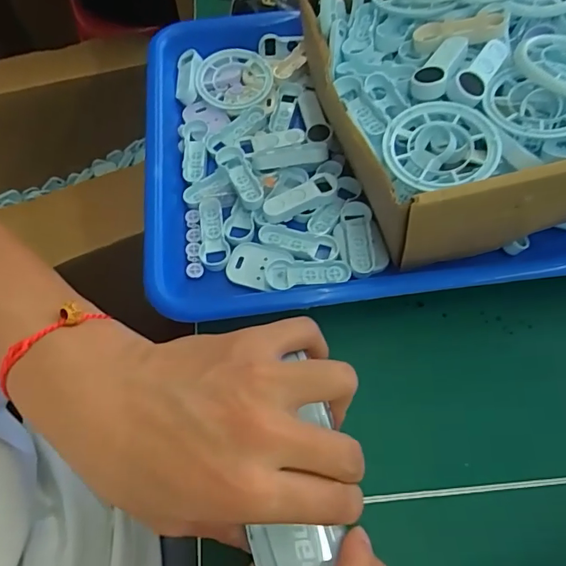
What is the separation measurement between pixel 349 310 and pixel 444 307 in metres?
0.055

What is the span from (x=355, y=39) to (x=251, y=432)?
250mm

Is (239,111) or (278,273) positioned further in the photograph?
(239,111)

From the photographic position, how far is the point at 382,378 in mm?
289

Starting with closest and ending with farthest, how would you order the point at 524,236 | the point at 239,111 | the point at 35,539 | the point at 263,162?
1. the point at 35,539
2. the point at 524,236
3. the point at 263,162
4. the point at 239,111

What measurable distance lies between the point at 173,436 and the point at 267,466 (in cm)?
3.5

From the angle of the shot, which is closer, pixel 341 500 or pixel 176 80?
pixel 341 500

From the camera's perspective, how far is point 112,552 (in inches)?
10.41

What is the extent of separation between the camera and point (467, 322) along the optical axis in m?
0.276

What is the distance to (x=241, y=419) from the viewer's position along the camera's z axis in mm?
169

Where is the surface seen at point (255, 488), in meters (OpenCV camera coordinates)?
(-0.010, 0.071, 0.163)

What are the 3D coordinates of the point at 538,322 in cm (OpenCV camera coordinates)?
(14.7, 2.3, 27.0)

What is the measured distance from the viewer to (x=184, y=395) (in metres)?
0.174

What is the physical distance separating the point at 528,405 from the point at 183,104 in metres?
0.311

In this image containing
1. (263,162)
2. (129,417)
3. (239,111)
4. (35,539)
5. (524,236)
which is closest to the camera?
(129,417)

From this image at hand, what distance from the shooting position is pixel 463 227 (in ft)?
0.796

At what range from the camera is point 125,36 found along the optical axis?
2.721ft

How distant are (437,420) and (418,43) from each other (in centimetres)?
23.1

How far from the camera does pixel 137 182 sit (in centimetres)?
66.6

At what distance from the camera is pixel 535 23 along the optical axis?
0.938 ft

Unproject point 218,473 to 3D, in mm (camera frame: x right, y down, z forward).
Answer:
(-22, 66, 163)

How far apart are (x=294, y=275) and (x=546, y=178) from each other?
140 mm

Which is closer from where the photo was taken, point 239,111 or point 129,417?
point 129,417
